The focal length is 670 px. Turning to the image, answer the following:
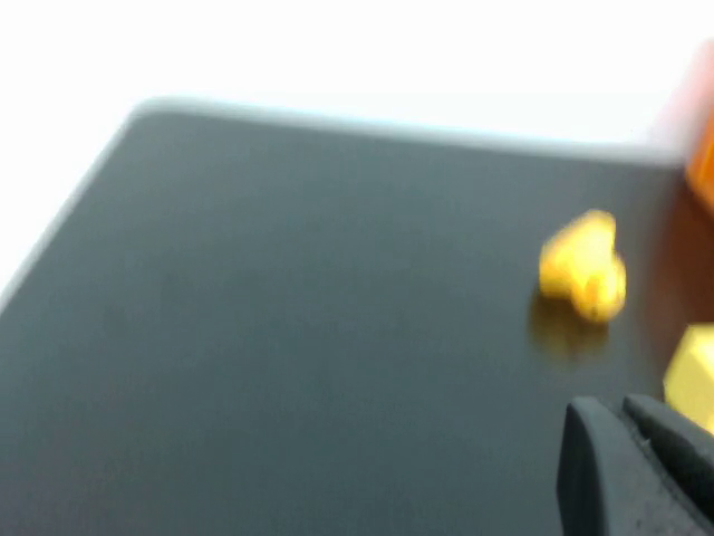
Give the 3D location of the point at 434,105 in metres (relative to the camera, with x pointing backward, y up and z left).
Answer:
(-0.580, 0.147, -0.070)

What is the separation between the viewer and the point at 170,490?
280mm

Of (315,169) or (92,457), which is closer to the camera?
(92,457)

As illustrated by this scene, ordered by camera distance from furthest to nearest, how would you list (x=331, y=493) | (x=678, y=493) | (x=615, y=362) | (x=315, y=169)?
(x=315, y=169) → (x=615, y=362) → (x=331, y=493) → (x=678, y=493)

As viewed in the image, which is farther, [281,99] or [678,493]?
[281,99]

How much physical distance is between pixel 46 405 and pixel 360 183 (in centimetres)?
28.7

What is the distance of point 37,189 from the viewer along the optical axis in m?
0.52

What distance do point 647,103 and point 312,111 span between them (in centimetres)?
28.4

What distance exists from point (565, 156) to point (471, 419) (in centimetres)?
34.8

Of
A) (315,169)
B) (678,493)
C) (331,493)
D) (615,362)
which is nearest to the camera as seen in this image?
(678,493)

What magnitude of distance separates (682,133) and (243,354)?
0.45m

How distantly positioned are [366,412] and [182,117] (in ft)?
1.20

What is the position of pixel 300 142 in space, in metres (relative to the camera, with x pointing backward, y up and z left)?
(-0.569, 0.114, 0.044)

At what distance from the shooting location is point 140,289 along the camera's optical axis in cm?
38.4

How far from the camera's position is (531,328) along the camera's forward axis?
15.44 inches

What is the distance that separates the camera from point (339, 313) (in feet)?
1.26

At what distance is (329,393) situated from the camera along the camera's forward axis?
1.092 feet

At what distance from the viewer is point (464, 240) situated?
1.526ft

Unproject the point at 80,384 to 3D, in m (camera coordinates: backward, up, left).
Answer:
(-0.322, -0.051, 0.129)

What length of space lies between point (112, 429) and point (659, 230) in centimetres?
40.8

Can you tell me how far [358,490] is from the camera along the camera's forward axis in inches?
11.34

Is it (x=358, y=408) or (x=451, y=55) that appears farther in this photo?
(x=451, y=55)

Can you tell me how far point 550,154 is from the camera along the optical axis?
0.60m
